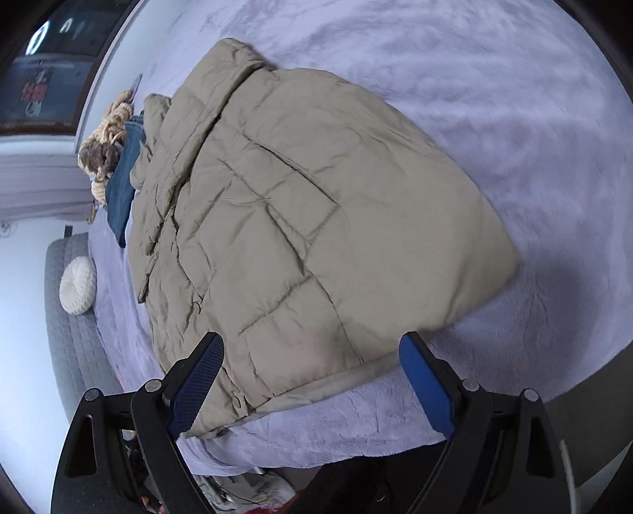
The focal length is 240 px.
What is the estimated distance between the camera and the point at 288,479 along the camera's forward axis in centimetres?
103.4

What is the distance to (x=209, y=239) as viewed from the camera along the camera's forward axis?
0.236 m

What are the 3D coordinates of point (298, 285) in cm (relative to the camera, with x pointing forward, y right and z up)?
(17.9, -0.9, -1.1)

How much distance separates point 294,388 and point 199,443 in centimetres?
39.4

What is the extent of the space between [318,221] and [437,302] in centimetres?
9.4

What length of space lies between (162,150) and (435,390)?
449 millimetres

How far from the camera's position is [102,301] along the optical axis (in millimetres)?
980

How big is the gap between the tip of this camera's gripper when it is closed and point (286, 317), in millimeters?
58

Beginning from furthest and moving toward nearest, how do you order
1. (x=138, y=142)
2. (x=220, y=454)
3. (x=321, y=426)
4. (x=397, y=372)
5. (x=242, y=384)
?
(x=138, y=142)
(x=220, y=454)
(x=242, y=384)
(x=321, y=426)
(x=397, y=372)

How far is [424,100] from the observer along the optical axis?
0.424 feet

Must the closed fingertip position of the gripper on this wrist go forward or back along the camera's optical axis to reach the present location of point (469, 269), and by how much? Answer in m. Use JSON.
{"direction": "back", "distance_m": 0.025}

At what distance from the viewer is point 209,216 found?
0.234 m

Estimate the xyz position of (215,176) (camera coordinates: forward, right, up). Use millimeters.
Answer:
(237, -103, 102)

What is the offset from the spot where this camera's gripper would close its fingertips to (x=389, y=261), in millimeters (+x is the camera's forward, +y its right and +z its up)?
(4, 44, 41)

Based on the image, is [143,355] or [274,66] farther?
[143,355]

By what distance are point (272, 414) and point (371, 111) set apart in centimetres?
27.9

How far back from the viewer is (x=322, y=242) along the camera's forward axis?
16.5 centimetres

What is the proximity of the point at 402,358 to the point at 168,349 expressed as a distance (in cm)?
42.9

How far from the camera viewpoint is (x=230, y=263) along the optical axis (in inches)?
8.60

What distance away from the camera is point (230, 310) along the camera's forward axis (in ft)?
0.737

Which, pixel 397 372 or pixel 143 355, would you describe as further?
pixel 143 355

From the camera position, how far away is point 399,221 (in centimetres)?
12.8

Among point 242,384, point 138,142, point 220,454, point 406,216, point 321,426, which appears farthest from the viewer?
point 138,142

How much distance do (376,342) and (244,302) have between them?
0.122 meters

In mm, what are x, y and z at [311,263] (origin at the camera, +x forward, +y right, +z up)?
(171, 1, 5)

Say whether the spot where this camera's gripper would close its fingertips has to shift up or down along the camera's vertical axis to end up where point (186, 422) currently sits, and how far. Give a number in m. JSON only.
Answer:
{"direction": "down", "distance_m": 0.020}
